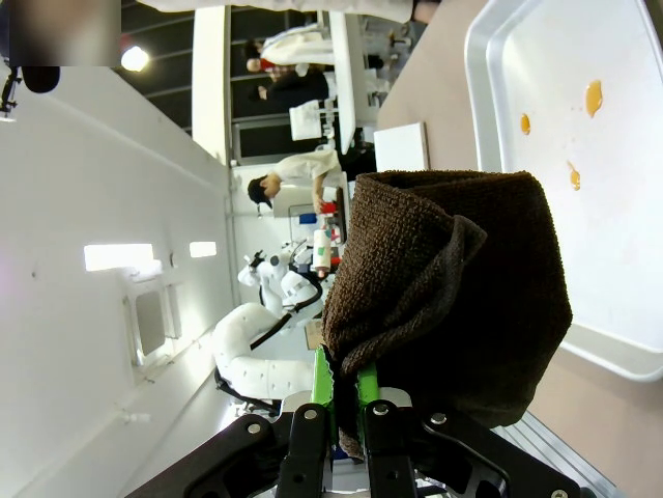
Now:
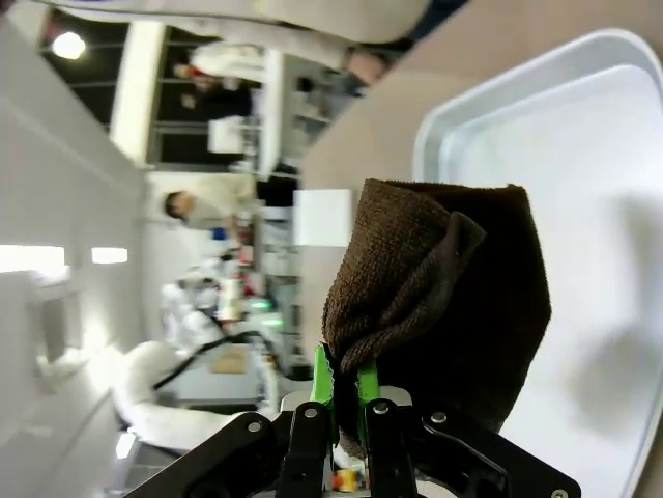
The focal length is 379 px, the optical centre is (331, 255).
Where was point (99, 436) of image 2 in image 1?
[200, 417]
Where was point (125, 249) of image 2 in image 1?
[215, 242]
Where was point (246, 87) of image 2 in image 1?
[319, 72]
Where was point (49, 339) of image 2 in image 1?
[143, 332]
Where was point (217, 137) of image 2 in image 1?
[297, 124]
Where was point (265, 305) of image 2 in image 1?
hidden
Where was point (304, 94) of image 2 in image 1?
[375, 71]
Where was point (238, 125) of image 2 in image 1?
[317, 109]
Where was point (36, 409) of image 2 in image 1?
[135, 396]
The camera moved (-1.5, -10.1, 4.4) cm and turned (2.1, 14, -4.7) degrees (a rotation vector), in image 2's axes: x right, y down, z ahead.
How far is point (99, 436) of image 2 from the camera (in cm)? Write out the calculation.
Match in image 1: (200, 417)
Lens distortion: too large to triangulate
Estimated depth: about 309.0 cm
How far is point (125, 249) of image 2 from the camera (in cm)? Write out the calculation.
Match in image 1: (215, 242)
Lens distortion: too large to triangulate
Estimated depth: about 474.7 cm
